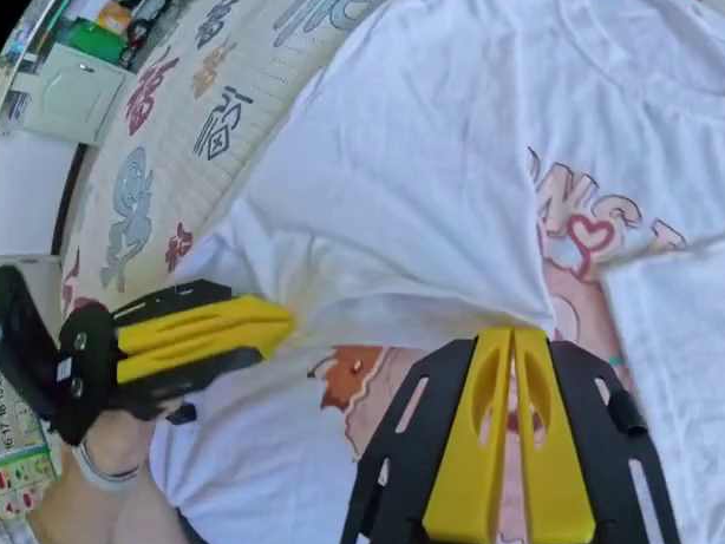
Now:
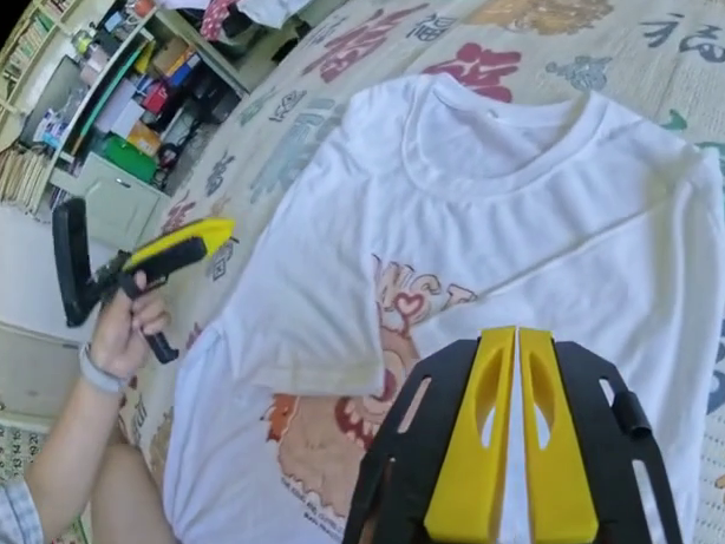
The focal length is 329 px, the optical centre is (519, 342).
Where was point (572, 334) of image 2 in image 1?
out of view
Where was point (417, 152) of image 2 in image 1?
[588, 17]
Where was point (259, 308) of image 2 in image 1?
[299, 204]
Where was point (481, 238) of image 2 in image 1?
[693, 168]
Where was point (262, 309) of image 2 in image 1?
[306, 206]
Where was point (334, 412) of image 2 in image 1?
hidden
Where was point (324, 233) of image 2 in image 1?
[427, 95]
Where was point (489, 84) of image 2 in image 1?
out of view
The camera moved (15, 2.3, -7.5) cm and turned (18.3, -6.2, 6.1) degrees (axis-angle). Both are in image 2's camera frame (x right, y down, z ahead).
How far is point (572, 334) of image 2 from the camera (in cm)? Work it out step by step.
In image 1: out of view, so can't triangulate
Estimated depth: about 23.4 cm
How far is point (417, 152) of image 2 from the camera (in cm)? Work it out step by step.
In image 1: (588, 17)
Lens distortion: too large to triangulate
Estimated depth: about 29.2 cm
